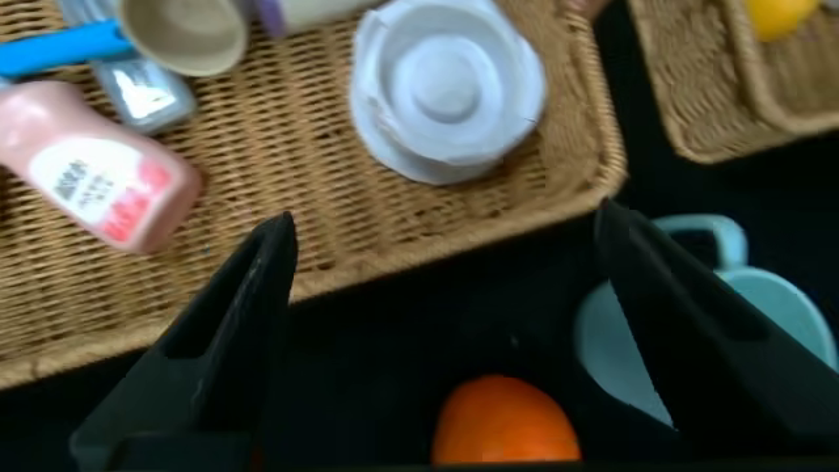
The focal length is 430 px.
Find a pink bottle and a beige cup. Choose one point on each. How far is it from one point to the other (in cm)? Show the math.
Pink bottle: pixel (114, 178), depth ≈ 19.2 cm
Beige cup: pixel (188, 33), depth ≈ 20.9 cm
Gap in the image plane ≈ 7.9 cm
Depth gap = 20.9 − 19.2 = 1.7 cm
Total distance = √(gap in the image plane² + depth gap²) = √(7.9² + 1.7²) = 8.1 cm
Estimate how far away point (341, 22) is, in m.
0.252
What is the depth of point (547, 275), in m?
0.261
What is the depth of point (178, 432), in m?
0.061
